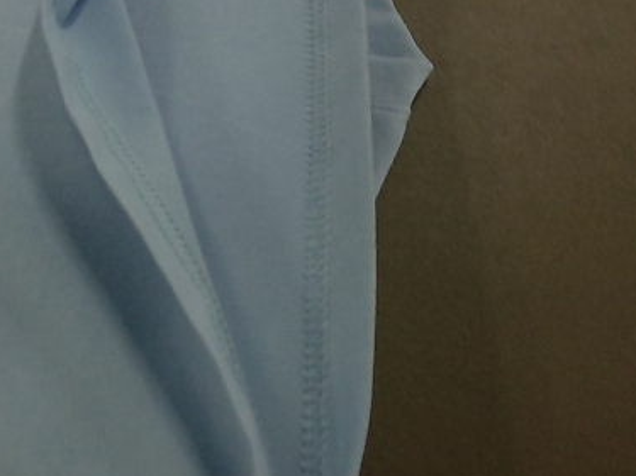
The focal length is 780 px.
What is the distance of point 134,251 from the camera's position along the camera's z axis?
0.219 meters

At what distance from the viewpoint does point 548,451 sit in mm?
212

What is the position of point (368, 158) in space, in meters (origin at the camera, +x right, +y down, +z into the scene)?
(0.015, -0.023, 0.231)

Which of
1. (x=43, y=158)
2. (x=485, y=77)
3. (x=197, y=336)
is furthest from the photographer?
(x=485, y=77)

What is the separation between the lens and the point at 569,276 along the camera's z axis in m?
0.229

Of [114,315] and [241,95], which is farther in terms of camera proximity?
[241,95]

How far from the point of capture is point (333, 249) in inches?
8.50

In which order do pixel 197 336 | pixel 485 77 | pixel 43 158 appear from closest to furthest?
pixel 197 336 → pixel 43 158 → pixel 485 77

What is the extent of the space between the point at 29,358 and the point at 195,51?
10.5 centimetres

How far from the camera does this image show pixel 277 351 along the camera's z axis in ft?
0.670

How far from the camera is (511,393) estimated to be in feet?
0.711

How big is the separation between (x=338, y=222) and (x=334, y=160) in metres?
0.021

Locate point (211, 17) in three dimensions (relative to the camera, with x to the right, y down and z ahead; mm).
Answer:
(-35, -72, 249)

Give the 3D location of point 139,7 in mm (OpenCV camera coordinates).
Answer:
(-59, -76, 250)

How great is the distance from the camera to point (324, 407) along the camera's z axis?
19.7 centimetres

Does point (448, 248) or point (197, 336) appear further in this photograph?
point (448, 248)

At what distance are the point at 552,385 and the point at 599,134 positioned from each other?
8.0 centimetres

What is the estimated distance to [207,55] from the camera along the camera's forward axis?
243 millimetres

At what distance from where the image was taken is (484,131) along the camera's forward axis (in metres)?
0.245

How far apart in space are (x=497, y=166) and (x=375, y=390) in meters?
0.078

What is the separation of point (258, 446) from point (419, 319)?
5.8cm

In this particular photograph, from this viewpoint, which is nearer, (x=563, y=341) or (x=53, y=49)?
(x=563, y=341)

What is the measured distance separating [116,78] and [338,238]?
0.088 meters
